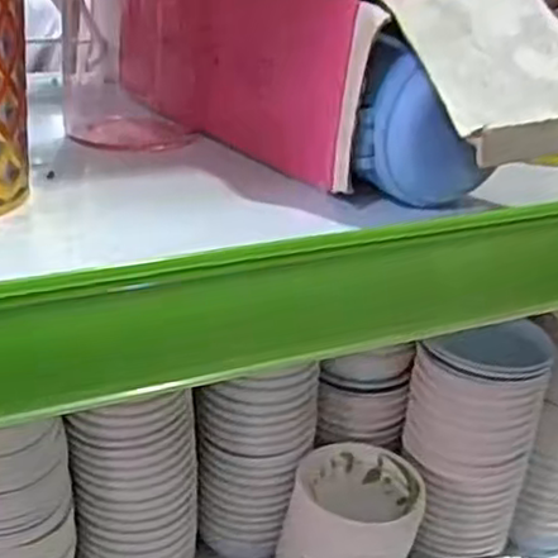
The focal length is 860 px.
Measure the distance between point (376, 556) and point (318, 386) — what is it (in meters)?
0.125

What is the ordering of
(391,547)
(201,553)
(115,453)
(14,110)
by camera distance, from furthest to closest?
(201,553)
(391,547)
(115,453)
(14,110)

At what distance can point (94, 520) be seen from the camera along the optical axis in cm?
55.9

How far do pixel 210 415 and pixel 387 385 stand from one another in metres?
0.134

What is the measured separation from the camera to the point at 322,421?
634mm

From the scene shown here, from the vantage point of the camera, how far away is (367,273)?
0.318 meters

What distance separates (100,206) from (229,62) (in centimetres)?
11.5

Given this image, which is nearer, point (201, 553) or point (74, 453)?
point (74, 453)

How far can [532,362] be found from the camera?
1.932ft

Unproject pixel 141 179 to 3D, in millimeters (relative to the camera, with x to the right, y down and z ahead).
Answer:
(-57, -41, 356)

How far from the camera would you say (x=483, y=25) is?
32.5cm

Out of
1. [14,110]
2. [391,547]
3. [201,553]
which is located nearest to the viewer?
[14,110]

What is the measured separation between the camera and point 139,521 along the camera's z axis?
55.6cm

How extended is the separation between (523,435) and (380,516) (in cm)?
11.9

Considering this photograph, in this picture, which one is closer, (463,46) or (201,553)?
(463,46)

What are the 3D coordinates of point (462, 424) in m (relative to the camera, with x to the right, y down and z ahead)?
(0.127, 0.102, 0.609)

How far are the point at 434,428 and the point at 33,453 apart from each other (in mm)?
287

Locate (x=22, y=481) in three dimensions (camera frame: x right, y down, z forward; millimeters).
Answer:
(-158, 124, 504)

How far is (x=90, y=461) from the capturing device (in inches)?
21.12

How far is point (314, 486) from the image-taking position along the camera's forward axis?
607 mm

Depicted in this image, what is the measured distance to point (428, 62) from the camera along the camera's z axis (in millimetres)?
303

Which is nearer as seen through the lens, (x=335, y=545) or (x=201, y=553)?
(x=335, y=545)

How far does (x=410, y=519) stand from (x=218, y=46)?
349 mm
